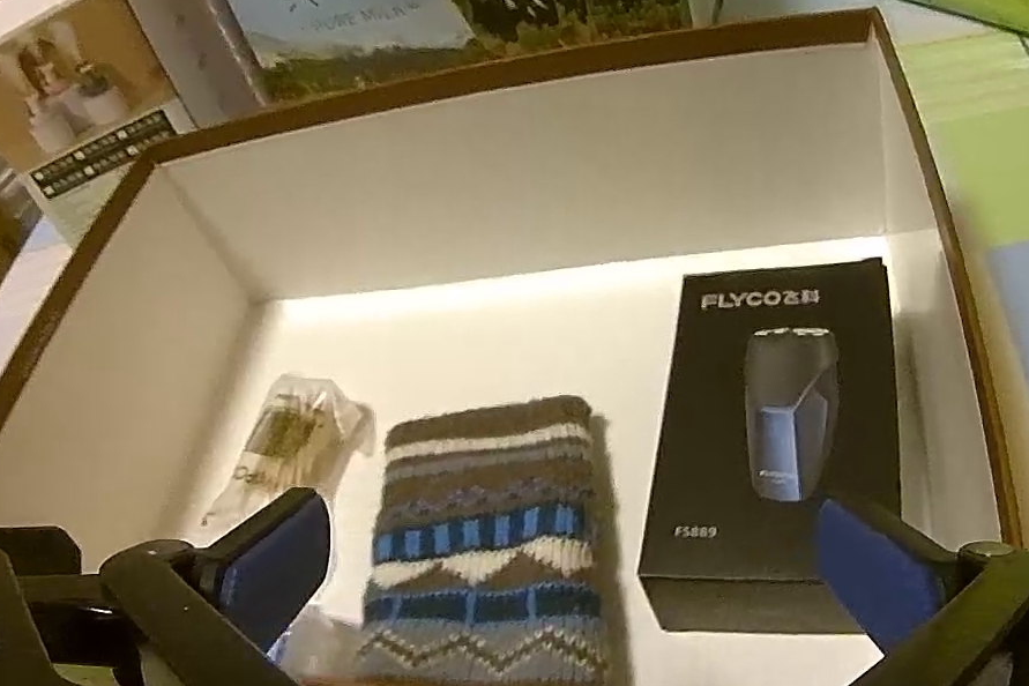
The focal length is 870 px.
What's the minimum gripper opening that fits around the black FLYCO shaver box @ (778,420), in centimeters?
Around 7.8 cm
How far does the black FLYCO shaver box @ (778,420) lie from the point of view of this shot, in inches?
Around 10.7 in
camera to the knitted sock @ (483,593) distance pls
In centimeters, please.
Around 28.0 cm
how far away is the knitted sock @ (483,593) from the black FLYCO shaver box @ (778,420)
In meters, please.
Around 0.115 m
